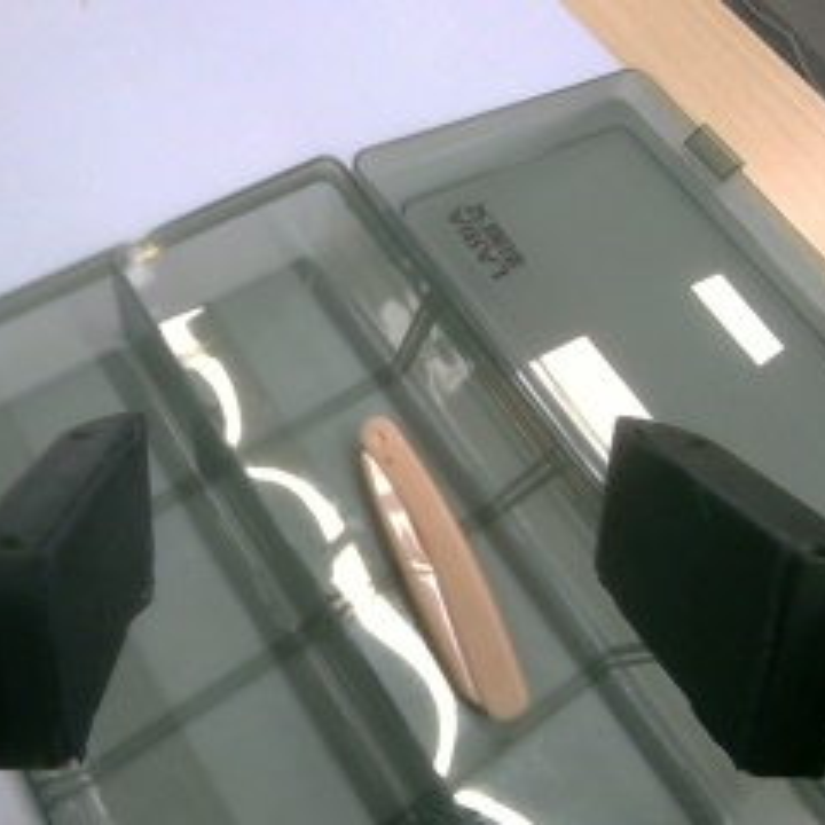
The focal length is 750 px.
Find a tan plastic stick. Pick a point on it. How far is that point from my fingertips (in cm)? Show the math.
Where the fingertips would meet: pixel (367, 456), depth ≈ 11.2 cm
Tan plastic stick: pixel (438, 565), depth ≈ 18.6 cm
Forward = object depth − fingertip depth = 18.6 − 11.2 = 7.4 cm
Right of the fingertips ≈ 2.4 cm
Down from the fingertips ≈ 3.2 cm
Straight-line distance = √(forward² + right² + down²) = √(7.4² + 2.4² + 3.2²) = 8.4 cm
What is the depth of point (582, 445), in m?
0.21
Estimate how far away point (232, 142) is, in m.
0.24
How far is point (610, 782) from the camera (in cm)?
17.9
